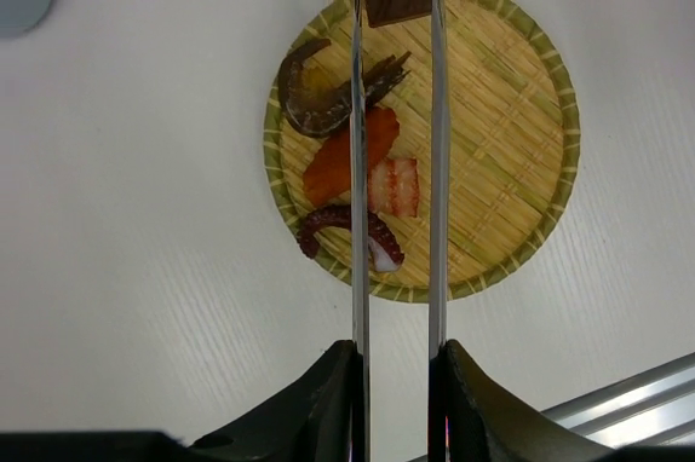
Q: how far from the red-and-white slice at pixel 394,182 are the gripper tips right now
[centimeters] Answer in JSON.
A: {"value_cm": 14.6}
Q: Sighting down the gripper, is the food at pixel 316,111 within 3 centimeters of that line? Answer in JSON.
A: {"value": false}
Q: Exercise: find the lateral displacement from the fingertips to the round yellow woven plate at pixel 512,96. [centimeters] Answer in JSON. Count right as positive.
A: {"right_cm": 6.5}
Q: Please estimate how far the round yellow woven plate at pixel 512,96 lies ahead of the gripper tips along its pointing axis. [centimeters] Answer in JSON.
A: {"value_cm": 17.8}
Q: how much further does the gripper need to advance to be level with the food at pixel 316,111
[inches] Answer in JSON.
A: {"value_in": 6.2}
